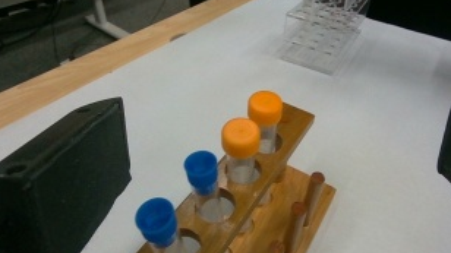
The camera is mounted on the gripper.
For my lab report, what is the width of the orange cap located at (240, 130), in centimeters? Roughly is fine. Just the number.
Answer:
2
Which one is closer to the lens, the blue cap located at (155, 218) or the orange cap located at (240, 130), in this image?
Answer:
blue cap
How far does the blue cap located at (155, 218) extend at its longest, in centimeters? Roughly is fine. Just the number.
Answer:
2
